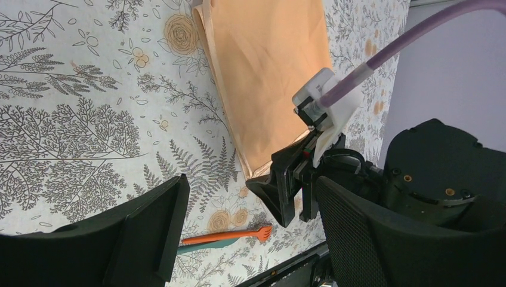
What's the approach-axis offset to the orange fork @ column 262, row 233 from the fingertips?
Still 2.9 inches.
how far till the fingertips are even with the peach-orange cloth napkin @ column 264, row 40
I'd say 9.8 inches.
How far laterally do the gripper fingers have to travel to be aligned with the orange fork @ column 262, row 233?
Around 0.6 inches to the right.
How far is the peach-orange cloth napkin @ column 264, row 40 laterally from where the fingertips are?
0.6 inches to the right to line up with the peach-orange cloth napkin @ column 264, row 40.
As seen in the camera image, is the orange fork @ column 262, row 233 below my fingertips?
Yes.
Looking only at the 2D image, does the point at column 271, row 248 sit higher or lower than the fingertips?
The point at column 271, row 248 is lower in the 2D image.
